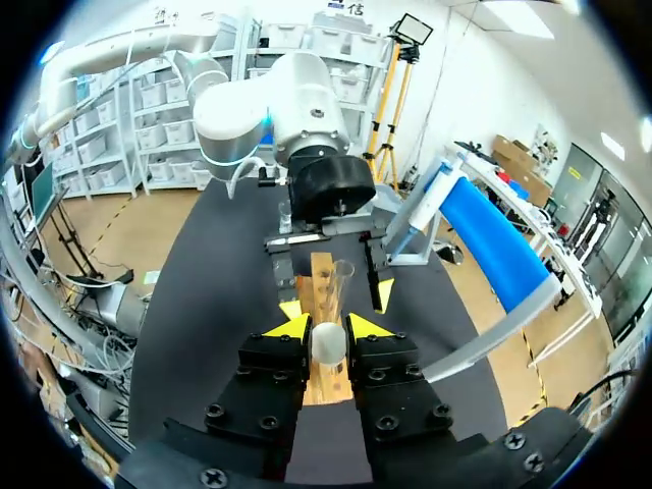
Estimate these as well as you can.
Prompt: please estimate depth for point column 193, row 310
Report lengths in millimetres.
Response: ~326mm

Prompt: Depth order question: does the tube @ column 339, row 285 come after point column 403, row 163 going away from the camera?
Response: no

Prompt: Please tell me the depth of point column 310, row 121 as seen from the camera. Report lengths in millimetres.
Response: ~211mm

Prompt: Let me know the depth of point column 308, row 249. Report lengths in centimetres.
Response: ~49.6cm

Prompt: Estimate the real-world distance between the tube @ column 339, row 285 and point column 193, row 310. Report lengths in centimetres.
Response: ~30.4cm

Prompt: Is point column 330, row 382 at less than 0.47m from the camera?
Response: yes

